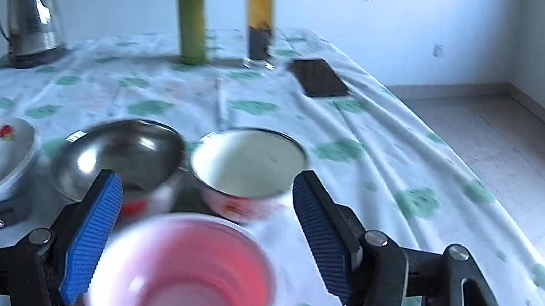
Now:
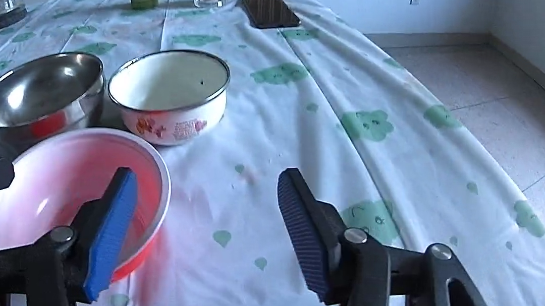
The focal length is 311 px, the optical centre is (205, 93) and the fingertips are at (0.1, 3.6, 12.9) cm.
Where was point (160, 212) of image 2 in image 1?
[271, 305]
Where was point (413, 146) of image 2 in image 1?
[454, 220]
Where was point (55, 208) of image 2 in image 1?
[146, 286]
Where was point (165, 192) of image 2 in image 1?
[274, 285]
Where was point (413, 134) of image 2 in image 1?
[454, 208]
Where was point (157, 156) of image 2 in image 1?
[260, 246]
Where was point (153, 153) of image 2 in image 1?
[256, 243]
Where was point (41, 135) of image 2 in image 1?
[129, 213]
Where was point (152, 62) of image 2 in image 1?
[230, 139]
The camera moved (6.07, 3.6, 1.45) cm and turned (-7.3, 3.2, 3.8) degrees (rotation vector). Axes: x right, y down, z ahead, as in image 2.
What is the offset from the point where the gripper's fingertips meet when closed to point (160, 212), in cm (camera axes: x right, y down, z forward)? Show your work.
Match in image 1: (271, 305)
Lens distortion: too large to triangulate
Estimated depth ≈ 14.6 cm
Right of the camera ≈ -2.2 cm
Down from the camera ≈ 6.0 cm
Offset = (right, down, depth) - fingertips = (-2.2, 6.0, 14.6) - (0.1, 3.6, 12.9) = (-2.3, 2.4, 1.7) cm
If I closed now, would that point be between the fingertips? no
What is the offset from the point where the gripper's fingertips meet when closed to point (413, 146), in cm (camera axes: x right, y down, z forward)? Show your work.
Match in image 1: (454, 220)
Lens distortion: too large to triangulate
Estimated depth ≈ 23.1 cm
Right of the camera ≈ 18.7 cm
Down from the camera ≈ 4.8 cm
Offset = (right, down, depth) - fingertips = (18.7, 4.8, 23.1) - (0.1, 3.6, 12.9) = (18.6, 1.2, 10.2) cm
If I closed now, would that point be between the fingertips? no
